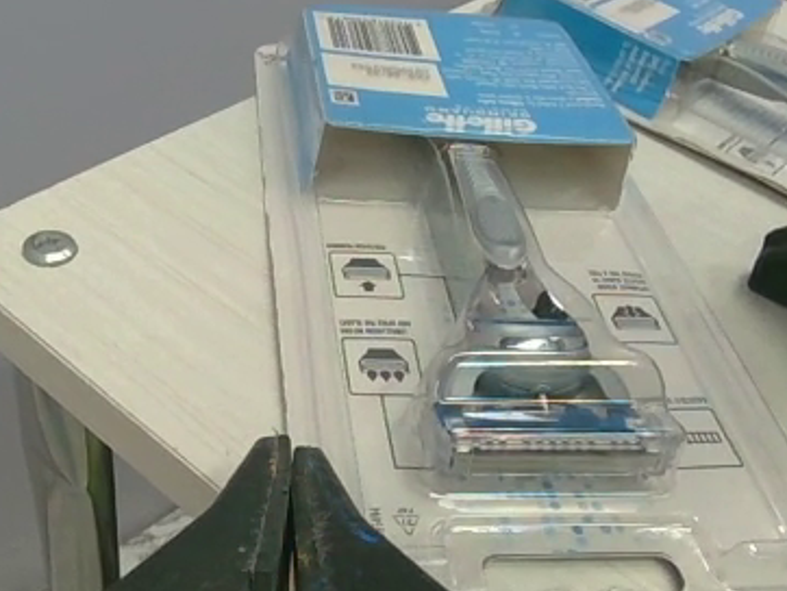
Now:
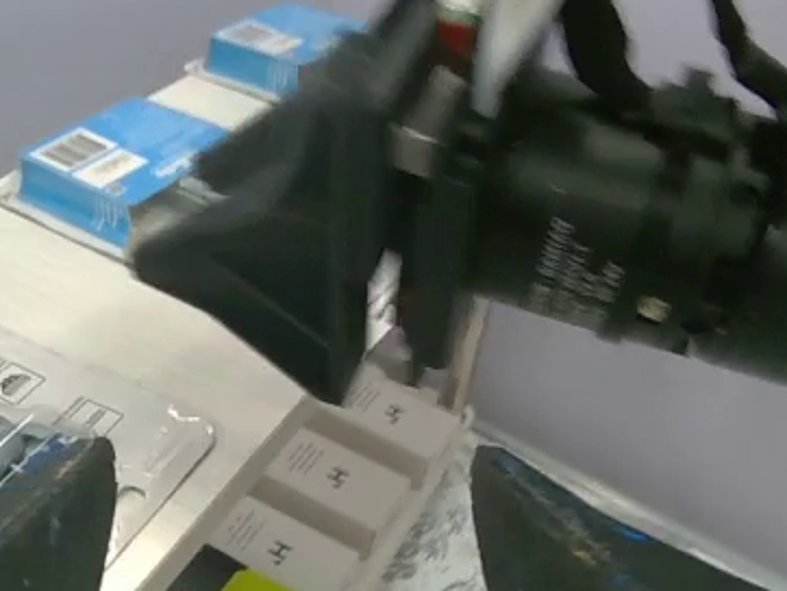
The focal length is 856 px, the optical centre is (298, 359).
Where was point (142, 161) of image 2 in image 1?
[675, 10]
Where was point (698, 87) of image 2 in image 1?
moved
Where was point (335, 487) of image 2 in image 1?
hidden
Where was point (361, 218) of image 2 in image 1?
out of view
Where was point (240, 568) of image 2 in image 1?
hidden
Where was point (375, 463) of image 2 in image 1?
hidden
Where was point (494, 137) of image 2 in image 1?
moved
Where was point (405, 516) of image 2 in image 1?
hidden
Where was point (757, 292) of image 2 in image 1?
moved
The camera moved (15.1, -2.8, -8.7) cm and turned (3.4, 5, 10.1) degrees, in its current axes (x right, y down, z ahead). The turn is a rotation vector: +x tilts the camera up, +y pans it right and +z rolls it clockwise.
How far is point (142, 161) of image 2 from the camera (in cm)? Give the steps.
Same point in image 1: (675, 10)
Lens distortion: small
Corrected for the turn = (675, 10) rotated by (-3.4, -5, -10.1) degrees = (523, 27)
Disparity in x = 523 - 142 = 381 px
Pixels from centre = 523 - 298 = 225 px
Depth = (focal length * move right - pixels from centre * move ahead) / disparity = (856 * 15.1 - 225 * (-8.7)) / 381 = (12925.6 - (-1957.5)) / 381 = 14883.1 / 381 = 39.1 cm
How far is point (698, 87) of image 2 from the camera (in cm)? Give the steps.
Same point in image 1: it moved, so can't triangulate
Depth by eye ≈ 18.6 cm
